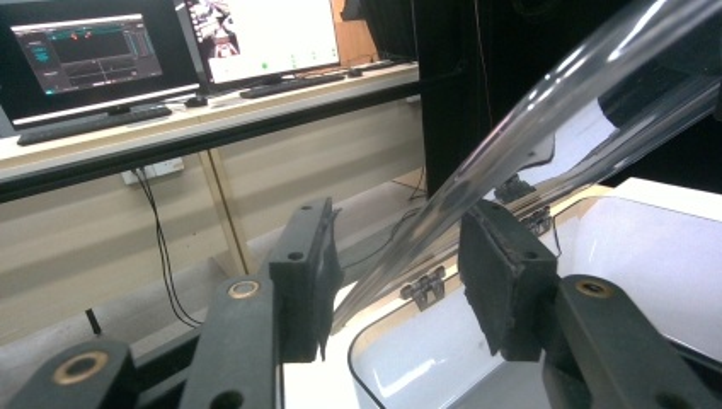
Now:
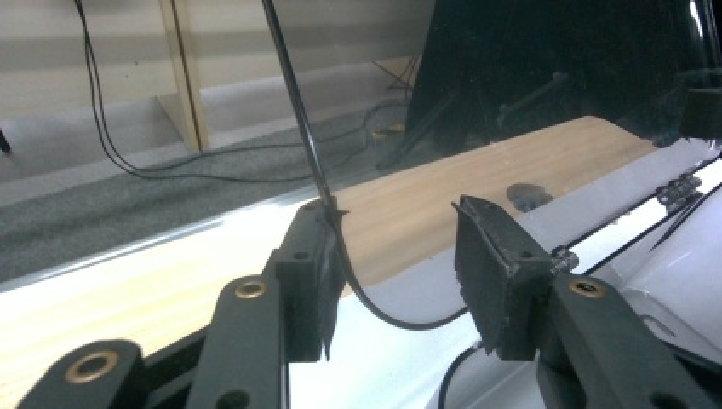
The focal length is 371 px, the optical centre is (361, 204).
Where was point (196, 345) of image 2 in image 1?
on the gripper
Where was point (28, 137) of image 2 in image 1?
[114, 317]
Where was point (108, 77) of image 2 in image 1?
[174, 250]
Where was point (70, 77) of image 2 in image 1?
[145, 258]
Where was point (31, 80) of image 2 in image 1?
[119, 268]
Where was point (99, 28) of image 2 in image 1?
[166, 214]
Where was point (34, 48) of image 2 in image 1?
[121, 242]
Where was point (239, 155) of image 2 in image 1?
hidden
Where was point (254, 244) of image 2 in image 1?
hidden
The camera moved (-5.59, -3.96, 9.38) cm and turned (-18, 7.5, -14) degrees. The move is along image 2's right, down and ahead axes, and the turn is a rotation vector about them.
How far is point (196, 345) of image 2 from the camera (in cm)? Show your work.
In image 1: it moves with the camera, so can't triangulate
Depth by eye ≈ 6.7 cm
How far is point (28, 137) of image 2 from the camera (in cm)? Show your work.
In image 1: (114, 317)
Lens distortion: small
Corrected for the turn = (114, 317) rotated by (18, -7.5, 14) degrees = (35, 130)
Parallax in x = 35 - 28 = 7 px, too small to triangulate
Depth by eye ≈ 126.3 cm
